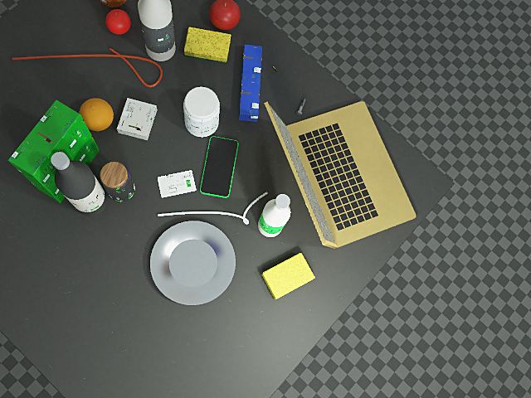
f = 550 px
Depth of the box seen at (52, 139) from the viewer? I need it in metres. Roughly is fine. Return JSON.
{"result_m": 1.1}
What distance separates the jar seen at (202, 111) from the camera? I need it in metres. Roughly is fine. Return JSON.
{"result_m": 1.3}
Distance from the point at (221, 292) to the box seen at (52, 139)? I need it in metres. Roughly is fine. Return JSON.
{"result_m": 0.5}
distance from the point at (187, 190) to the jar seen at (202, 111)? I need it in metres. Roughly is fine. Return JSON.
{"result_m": 0.2}
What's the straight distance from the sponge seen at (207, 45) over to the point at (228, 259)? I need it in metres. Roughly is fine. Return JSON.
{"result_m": 0.6}
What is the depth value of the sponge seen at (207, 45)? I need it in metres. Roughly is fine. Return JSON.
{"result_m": 1.4}
